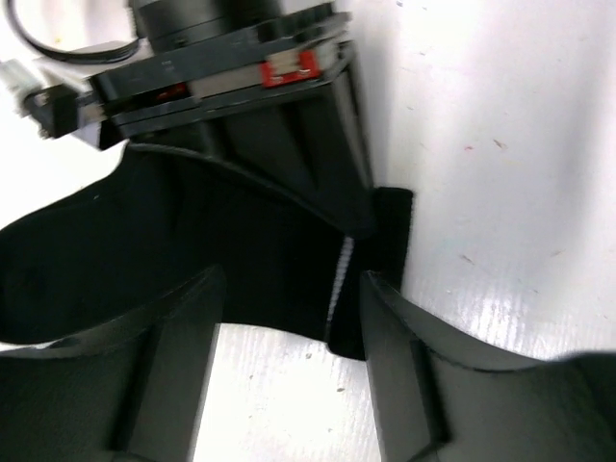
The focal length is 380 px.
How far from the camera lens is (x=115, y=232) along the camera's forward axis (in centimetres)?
23.9

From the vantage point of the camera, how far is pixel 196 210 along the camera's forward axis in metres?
0.226

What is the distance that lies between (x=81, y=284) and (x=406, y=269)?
20.5 centimetres

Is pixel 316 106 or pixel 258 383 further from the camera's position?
pixel 258 383

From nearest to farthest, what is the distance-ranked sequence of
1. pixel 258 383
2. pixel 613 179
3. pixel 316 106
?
pixel 316 106, pixel 613 179, pixel 258 383

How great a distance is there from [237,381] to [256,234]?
0.278ft

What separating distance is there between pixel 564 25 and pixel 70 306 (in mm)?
322

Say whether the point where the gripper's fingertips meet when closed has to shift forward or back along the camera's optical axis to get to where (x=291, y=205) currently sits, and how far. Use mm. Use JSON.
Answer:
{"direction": "forward", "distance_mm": 62}

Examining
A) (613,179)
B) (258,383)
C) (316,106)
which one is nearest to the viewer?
(316,106)

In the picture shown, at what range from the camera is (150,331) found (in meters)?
0.084

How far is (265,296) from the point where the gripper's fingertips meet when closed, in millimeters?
68

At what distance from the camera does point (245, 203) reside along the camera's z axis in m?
0.218

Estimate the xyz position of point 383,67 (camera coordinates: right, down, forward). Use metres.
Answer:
(0.041, -0.089, 0.201)

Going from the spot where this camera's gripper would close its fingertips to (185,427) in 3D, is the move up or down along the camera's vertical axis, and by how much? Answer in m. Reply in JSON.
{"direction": "down", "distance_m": 0.036}

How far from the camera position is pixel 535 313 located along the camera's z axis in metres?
0.177

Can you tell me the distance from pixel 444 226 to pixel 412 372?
12.9 centimetres

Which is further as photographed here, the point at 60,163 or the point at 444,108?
the point at 60,163

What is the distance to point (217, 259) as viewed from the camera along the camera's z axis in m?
0.221

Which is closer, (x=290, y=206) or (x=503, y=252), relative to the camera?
(x=503, y=252)

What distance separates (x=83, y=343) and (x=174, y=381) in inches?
1.13

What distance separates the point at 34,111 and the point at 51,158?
86mm

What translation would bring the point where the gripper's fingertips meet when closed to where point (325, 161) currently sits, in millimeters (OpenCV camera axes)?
(14, -48, 6)

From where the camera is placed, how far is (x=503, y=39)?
0.613ft

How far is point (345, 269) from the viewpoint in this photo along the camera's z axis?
0.201 metres

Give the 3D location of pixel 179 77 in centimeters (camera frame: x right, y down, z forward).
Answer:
(-4.5, -5.6, 13.3)

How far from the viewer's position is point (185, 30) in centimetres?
13.2

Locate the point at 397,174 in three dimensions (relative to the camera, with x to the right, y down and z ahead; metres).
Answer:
(0.047, -0.031, 0.197)
